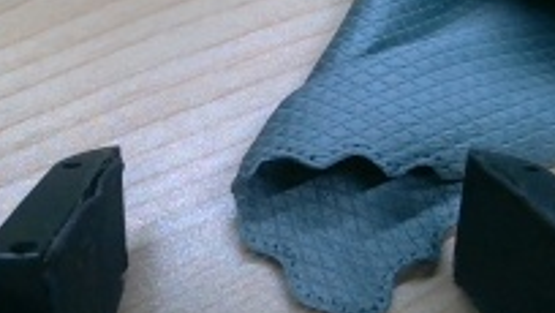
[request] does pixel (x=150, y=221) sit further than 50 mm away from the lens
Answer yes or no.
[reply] yes
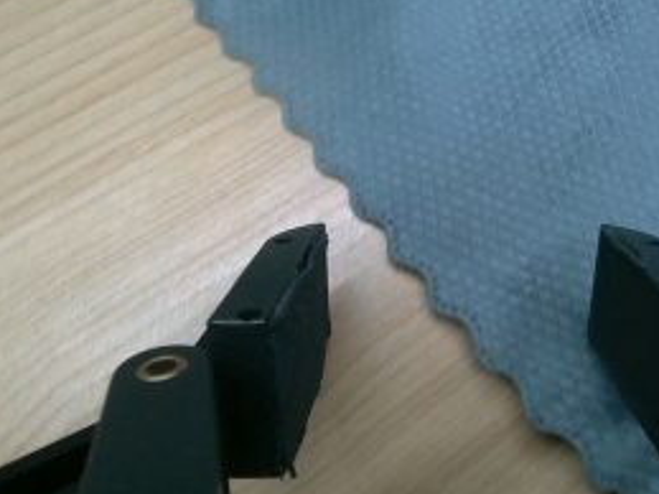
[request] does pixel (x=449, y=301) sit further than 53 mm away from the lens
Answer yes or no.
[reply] yes
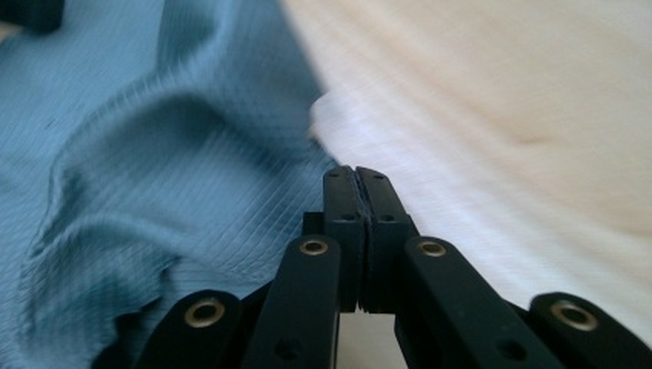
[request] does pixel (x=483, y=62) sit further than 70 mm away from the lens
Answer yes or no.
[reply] yes
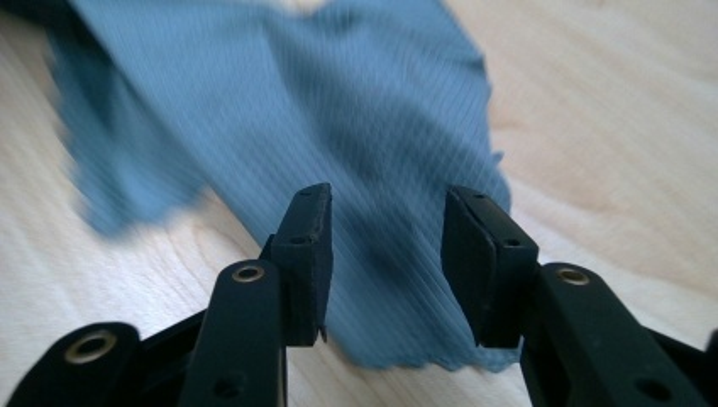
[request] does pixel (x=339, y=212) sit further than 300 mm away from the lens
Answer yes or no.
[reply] no
